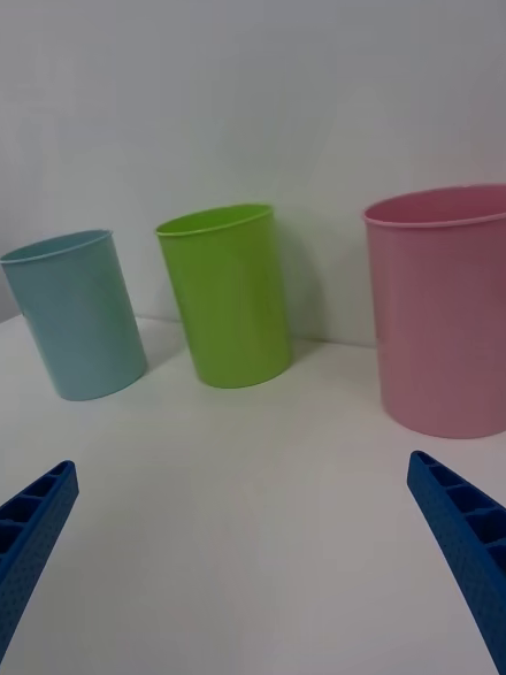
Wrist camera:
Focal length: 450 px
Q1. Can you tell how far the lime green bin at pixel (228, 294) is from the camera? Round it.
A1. 55 cm.

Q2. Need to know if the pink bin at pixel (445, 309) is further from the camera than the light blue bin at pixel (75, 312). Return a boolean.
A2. False

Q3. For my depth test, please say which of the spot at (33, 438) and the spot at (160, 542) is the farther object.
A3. The spot at (33, 438).

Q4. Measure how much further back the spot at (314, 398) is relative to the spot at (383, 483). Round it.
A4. 15 cm.

